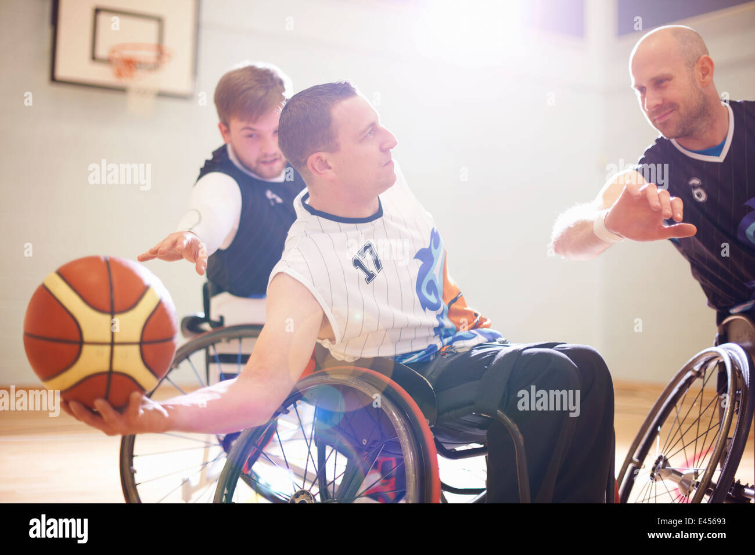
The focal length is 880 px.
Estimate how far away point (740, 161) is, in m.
2.333
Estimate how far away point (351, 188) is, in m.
1.987
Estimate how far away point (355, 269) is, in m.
1.920
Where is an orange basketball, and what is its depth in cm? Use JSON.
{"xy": [100, 330], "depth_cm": 159.7}
